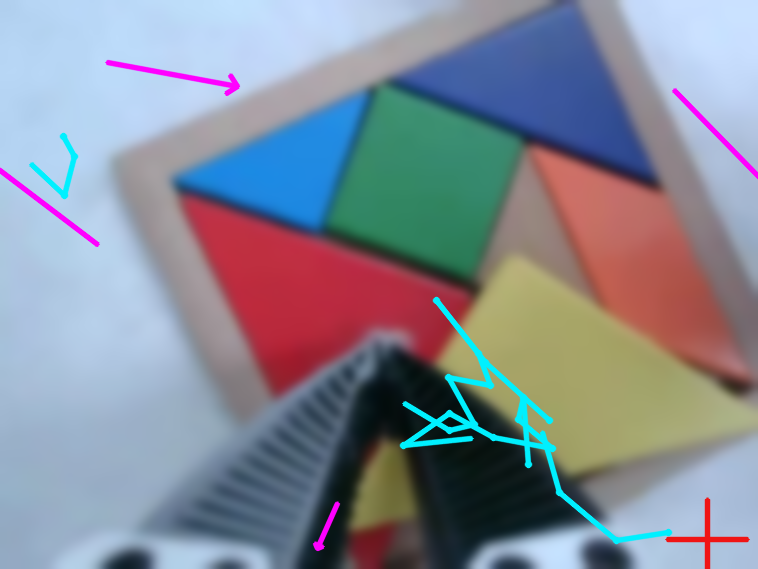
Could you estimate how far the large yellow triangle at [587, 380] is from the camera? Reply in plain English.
The depth is 12.5 centimetres.

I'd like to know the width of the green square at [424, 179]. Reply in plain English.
It measures about 3.5 centimetres.

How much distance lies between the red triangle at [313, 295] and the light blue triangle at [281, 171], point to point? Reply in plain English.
Around 2.8 centimetres, point to point.

